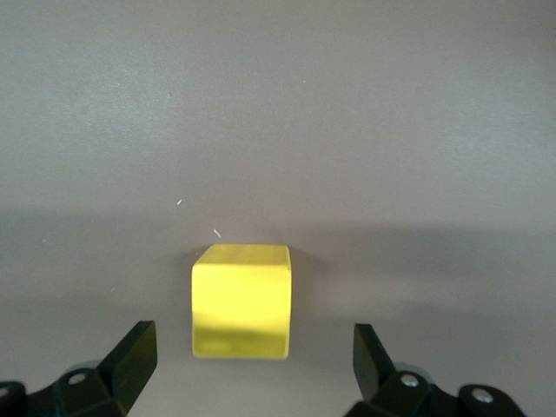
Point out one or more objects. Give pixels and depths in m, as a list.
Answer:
- yellow block (241, 300): 0.165 m

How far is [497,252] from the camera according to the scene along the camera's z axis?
0.215 m

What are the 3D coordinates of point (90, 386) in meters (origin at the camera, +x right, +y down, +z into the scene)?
(-0.059, 0.055, 0.103)

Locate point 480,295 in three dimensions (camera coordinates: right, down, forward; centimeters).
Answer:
(13.1, 5.6, 21.8)

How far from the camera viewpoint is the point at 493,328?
0.725 feet

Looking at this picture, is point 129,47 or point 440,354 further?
point 440,354

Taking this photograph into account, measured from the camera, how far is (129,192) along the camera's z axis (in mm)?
209

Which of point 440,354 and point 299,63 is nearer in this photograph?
point 299,63

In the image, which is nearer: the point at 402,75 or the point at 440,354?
the point at 402,75

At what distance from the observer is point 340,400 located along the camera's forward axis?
227 mm

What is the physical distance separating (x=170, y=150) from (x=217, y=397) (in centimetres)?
16.6

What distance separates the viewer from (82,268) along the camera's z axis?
0.703 ft

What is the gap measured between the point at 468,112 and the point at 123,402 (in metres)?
0.230

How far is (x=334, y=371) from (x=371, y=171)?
0.441 ft

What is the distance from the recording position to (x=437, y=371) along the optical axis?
0.224 metres

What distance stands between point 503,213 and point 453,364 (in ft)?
0.346

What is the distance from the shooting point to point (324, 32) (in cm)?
19.8

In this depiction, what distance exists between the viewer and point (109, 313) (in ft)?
0.716
